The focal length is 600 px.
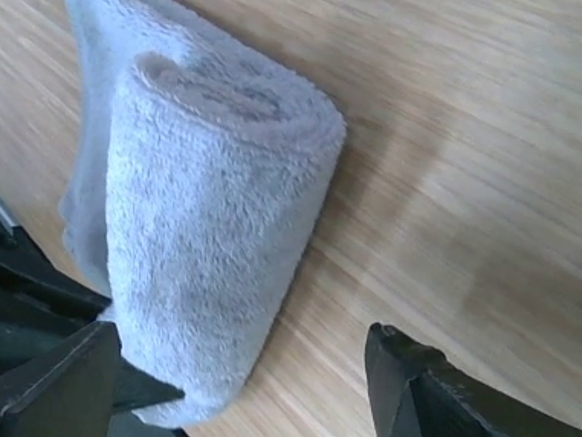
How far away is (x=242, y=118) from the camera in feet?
0.494

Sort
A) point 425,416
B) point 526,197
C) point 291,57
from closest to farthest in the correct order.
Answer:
point 425,416 < point 526,197 < point 291,57

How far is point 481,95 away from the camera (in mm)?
140

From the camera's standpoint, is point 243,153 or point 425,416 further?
point 243,153

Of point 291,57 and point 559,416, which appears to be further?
point 291,57

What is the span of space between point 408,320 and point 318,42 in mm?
81

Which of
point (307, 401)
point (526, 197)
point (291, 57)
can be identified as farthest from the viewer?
point (307, 401)

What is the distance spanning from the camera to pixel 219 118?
0.147 m

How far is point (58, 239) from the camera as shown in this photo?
1.092ft

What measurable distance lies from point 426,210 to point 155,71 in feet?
0.264

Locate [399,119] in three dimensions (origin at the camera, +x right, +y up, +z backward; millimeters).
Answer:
(27, 25, -157)

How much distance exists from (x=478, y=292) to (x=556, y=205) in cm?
2.9

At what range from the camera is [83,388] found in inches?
4.48

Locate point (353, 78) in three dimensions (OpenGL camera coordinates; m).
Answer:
(0.017, 0.037, -0.165)

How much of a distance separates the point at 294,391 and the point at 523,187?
10.8 cm

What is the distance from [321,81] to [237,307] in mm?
69

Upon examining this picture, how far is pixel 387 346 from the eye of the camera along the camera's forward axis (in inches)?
5.18

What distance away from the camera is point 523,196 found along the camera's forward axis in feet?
0.448

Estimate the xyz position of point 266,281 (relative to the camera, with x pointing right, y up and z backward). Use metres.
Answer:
(-0.007, -0.018, -0.170)

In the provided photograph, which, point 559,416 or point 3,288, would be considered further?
point 3,288

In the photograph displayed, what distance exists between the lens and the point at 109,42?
0.719ft

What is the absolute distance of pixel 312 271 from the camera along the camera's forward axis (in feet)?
0.619

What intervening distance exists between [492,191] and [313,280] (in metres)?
0.066
